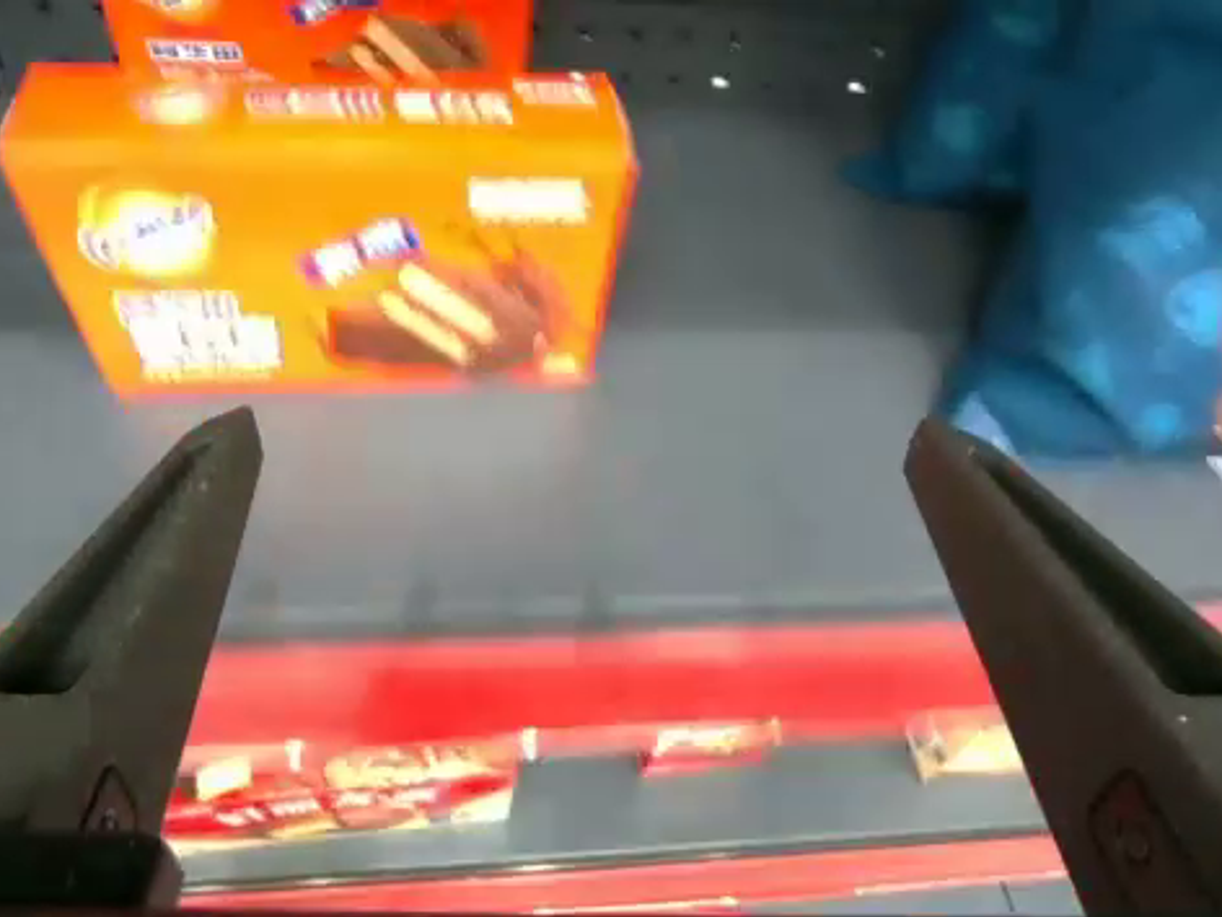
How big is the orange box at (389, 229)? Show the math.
Real size ≈ 17.9 cm
Endpoints: (32, 229), (622, 229)
Size in the image = 622 − 32 = 590 px
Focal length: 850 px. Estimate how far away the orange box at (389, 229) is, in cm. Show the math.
Depth = focal length × real size / size in the image = 850 × 17.9 / 590 = 25.8 cm
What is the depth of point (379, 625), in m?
0.27
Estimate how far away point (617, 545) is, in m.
0.29
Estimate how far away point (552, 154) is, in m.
0.25
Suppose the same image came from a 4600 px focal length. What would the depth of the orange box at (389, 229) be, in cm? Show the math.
Depth = focal length × real size / size in the image = 4600 × 17.9 / 590 = 139.6 cm
